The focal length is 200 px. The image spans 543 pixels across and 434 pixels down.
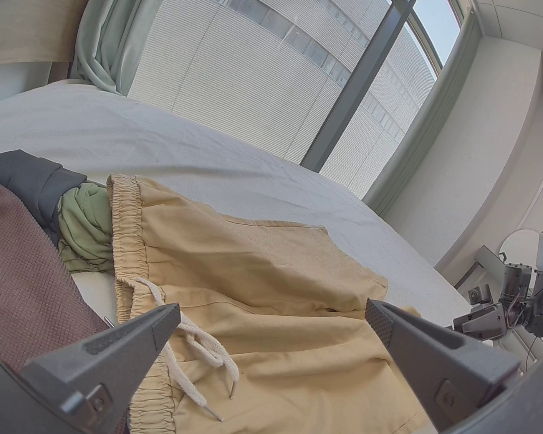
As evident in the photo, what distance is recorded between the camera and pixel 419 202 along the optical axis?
5.616ft

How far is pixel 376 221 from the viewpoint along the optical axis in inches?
41.47

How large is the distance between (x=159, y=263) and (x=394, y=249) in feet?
2.87

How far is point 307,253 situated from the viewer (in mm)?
371

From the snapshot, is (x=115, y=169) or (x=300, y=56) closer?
(x=115, y=169)

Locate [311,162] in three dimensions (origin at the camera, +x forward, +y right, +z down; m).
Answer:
(1.458, 0.303, -0.415)

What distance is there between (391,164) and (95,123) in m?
2.00

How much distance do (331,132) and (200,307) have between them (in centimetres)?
145.7

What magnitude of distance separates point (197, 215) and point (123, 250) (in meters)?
0.08

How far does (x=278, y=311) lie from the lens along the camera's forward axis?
213 millimetres

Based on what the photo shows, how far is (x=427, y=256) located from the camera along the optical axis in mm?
1585

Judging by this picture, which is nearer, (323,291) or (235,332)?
(235,332)

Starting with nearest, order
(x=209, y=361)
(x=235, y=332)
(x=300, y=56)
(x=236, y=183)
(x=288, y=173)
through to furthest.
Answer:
1. (x=209, y=361)
2. (x=235, y=332)
3. (x=236, y=183)
4. (x=288, y=173)
5. (x=300, y=56)

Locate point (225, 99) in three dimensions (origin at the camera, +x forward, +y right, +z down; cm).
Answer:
(103.5, -27.1, -68.6)

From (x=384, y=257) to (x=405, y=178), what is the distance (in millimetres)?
1578

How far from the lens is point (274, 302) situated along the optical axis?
0.694 ft

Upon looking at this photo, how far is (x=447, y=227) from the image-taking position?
1.48 m

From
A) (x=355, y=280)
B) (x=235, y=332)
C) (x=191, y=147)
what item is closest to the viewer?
(x=235, y=332)

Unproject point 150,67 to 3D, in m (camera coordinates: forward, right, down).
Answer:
(0.755, -0.623, -0.764)

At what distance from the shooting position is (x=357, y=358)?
0.19 metres

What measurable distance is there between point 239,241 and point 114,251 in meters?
0.12

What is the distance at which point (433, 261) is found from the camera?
1.54 metres

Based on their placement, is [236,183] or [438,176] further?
[438,176]
